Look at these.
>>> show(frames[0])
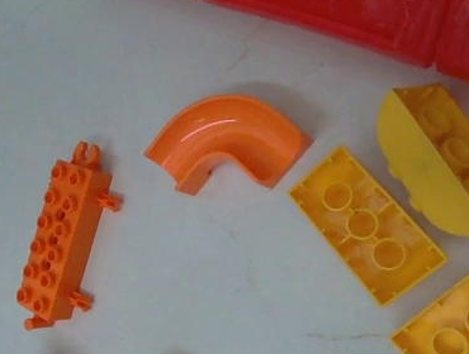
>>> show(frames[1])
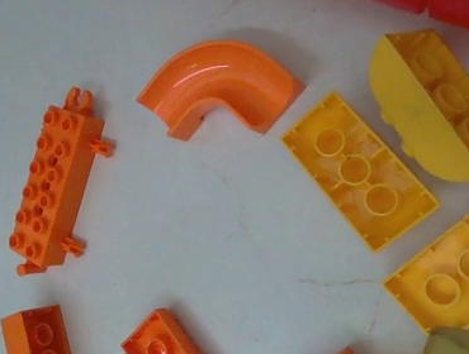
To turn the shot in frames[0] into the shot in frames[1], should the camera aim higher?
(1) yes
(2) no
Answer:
(2) no
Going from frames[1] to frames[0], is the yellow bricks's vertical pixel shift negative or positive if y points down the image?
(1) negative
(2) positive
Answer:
(2) positive
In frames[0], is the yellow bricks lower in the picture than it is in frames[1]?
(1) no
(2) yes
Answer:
(2) yes
